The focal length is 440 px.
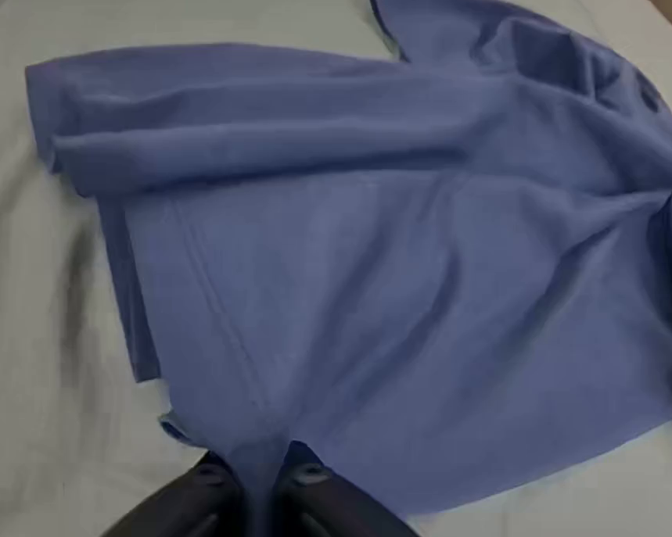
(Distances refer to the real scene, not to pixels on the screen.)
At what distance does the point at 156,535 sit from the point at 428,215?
0.469ft

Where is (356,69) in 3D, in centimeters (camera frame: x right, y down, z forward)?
(1.2, -9.6, 20.4)

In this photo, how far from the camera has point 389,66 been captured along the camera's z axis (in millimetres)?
210

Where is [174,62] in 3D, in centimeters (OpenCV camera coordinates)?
(-7.0, -9.4, 17.7)

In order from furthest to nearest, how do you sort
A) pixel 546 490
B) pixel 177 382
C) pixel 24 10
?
pixel 24 10 → pixel 546 490 → pixel 177 382

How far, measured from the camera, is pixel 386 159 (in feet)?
0.571

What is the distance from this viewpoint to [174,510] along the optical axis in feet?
0.239

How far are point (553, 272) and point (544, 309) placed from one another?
2.1cm

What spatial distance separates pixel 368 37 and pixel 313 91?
86mm

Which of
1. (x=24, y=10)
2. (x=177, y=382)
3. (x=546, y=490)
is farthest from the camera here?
(x=24, y=10)

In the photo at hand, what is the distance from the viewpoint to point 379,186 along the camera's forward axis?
0.550 feet

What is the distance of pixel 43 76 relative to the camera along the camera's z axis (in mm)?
149

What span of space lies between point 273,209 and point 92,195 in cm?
6.6

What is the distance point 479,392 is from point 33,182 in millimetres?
183

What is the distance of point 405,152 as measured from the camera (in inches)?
6.96

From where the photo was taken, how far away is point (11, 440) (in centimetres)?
10.2

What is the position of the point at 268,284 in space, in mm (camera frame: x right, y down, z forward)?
(-21, 5, 136)

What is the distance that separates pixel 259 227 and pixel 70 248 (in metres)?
0.067

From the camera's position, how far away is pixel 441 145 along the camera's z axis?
0.184 m

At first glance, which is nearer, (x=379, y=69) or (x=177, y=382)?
(x=177, y=382)

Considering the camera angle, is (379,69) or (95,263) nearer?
(95,263)

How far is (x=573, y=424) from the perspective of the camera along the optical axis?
152mm

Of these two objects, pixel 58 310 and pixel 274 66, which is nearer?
pixel 58 310
